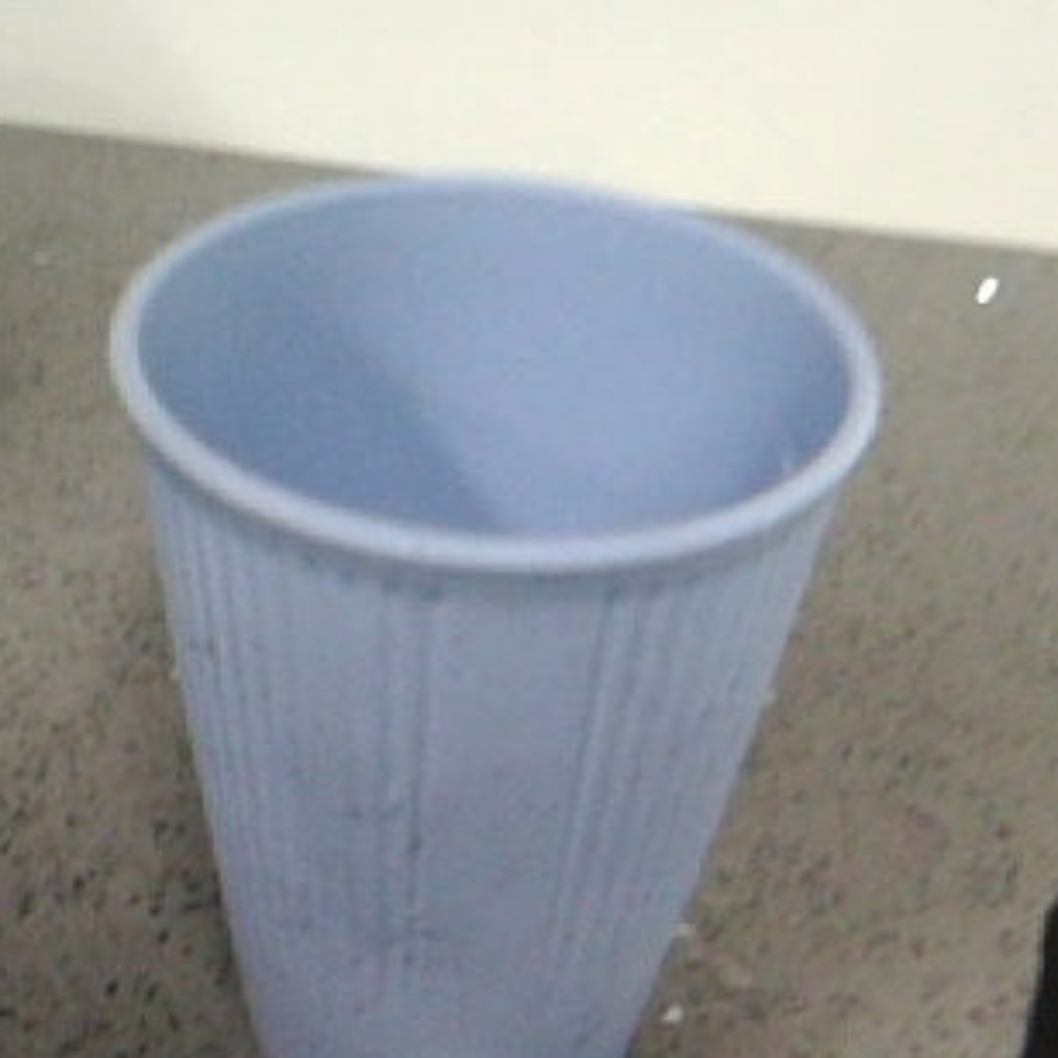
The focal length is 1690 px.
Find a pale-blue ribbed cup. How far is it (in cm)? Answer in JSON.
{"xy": [484, 684], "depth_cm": 15.7}
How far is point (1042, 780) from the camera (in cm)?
29.3
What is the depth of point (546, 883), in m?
0.178
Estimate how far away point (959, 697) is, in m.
0.310
